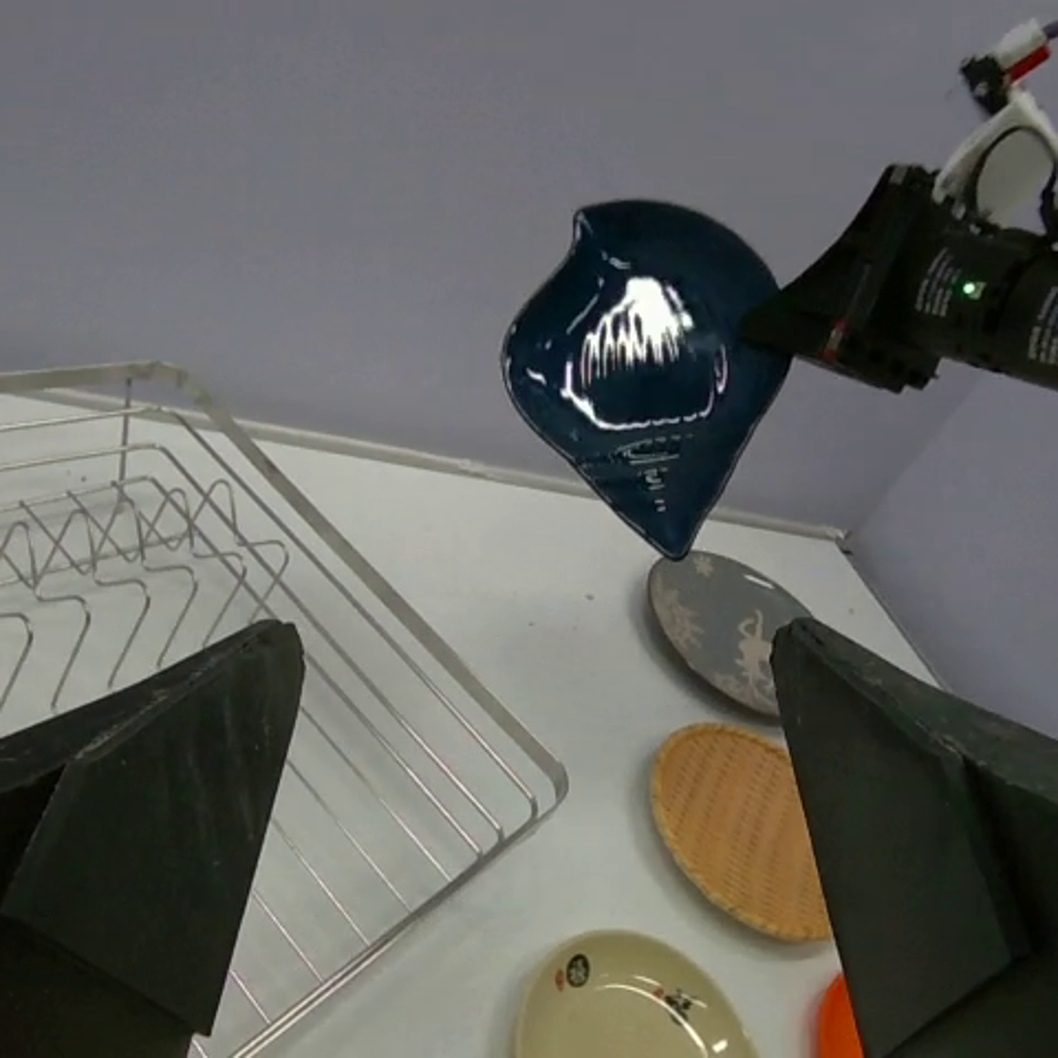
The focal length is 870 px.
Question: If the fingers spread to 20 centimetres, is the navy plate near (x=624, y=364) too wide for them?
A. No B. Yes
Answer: A. No

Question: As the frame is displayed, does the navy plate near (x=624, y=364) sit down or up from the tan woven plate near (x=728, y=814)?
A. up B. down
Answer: A. up

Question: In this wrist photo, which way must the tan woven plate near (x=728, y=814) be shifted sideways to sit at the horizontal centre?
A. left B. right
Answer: A. left

